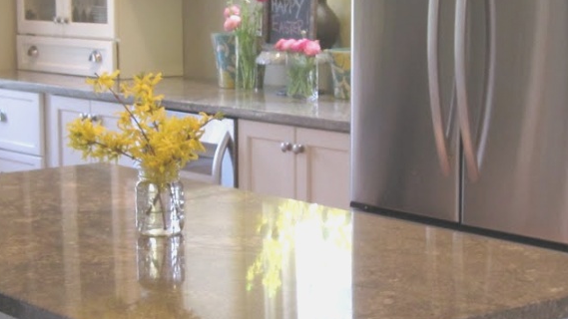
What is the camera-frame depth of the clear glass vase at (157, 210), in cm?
251.6
